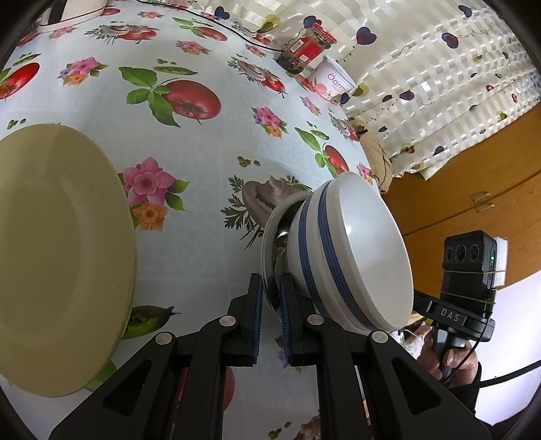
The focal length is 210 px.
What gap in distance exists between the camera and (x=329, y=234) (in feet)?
0.313

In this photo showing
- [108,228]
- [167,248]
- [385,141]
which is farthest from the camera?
[385,141]

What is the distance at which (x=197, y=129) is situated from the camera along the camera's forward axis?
0.168m

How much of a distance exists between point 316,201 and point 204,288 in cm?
9.1

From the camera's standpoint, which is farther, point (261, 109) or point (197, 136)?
point (261, 109)

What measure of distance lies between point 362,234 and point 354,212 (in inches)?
0.77

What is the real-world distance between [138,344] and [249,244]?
4.41 inches

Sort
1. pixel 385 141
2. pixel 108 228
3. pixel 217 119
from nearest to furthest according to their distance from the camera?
pixel 108 228, pixel 217 119, pixel 385 141

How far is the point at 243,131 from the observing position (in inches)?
8.02

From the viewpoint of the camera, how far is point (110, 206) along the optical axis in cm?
8.3

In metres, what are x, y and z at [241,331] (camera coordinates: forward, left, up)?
(0.074, 0.011, -0.041)

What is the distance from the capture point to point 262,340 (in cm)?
14.4

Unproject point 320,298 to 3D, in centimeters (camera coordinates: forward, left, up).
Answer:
(10.3, -2.7, -3.7)

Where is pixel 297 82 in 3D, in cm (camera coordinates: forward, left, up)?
(36.7, -6.1, 31.1)

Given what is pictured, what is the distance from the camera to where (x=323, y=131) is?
0.335 m

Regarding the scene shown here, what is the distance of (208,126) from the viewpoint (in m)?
0.177

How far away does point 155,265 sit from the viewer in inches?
4.56

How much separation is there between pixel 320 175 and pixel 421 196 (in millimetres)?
870

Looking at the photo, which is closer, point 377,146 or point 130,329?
point 130,329

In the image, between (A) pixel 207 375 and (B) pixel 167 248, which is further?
(B) pixel 167 248

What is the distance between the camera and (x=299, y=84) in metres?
0.370

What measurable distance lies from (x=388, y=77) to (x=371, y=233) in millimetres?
650

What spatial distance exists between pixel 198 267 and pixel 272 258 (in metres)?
0.050
